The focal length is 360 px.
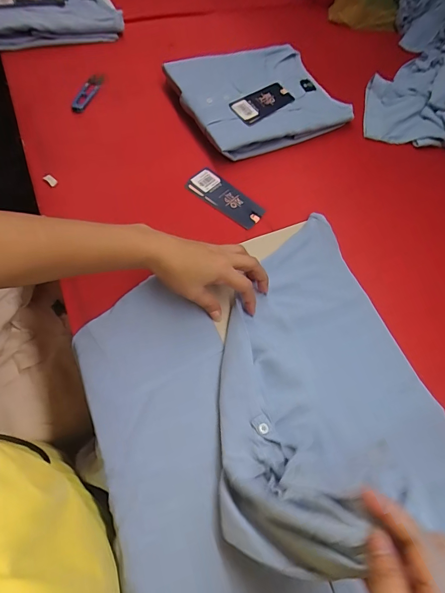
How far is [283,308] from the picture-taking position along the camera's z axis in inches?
17.80

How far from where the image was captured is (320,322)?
448mm

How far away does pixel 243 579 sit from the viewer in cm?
33.2

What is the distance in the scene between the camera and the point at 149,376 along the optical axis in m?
0.404

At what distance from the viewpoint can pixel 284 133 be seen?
580mm

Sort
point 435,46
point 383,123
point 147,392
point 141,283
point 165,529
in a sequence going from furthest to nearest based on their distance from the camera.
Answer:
1. point 435,46
2. point 383,123
3. point 141,283
4. point 147,392
5. point 165,529

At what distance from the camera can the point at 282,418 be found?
391 mm

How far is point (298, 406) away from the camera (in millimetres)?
400

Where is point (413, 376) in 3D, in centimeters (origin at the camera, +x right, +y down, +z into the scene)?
(22.9, 9.6, 43.4)

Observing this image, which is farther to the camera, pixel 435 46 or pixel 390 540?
pixel 435 46

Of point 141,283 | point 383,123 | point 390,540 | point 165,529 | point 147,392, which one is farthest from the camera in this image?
point 383,123

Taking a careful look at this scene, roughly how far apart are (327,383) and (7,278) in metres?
0.354

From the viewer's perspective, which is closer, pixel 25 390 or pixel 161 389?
pixel 161 389

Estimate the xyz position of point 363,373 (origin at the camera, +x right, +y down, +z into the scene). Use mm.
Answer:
(168, 92, 431)

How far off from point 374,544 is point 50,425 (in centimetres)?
47.8

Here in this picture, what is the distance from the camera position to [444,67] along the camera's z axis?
66.9 cm

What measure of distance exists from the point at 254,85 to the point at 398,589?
0.642m

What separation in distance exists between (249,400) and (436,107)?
2.048ft

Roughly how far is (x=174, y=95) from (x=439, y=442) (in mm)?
642

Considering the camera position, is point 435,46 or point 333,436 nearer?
point 333,436

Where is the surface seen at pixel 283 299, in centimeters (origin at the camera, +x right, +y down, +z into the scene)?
(7.8, 0.4, 45.8)

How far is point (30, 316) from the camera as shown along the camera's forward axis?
0.621 metres

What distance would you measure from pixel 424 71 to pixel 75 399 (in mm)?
860
